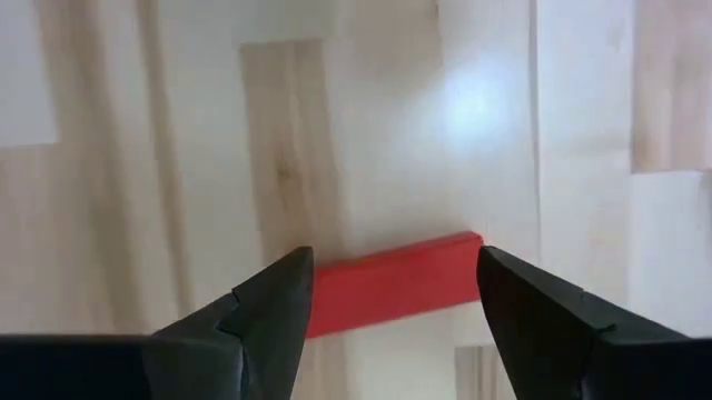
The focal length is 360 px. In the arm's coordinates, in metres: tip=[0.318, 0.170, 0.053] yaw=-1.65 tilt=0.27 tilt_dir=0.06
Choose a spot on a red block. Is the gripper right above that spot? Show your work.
Red block: pixel (414, 279)
Spot straight below the gripper: (392, 231)
Gap right in the image ≈ 0.009 m
Gap up in the image ≈ -0.018 m
Image right, in the arm's axes = (cos(yaw), sin(yaw)) = (cos(-1.65), sin(-1.65)) = (-0.079, -0.997)
Image up, in the arm's axes = (-sin(yaw), cos(yaw)) = (0.997, -0.079)
Move = gap right × image right + gap up × image up = 0.009 × (-0.079, -0.997) + (-0.018) × (0.997, -0.079) = (-0.019, -0.008) m
New position = tip + move = (0.318, 0.170) + (-0.019, -0.008) = (0.299, 0.162) m
Distance to move = √((-0.019)² + (-0.008)²) = 0.021 m
Lined up (within 0.02 m)? 0.021 ≥ 0.02, so no
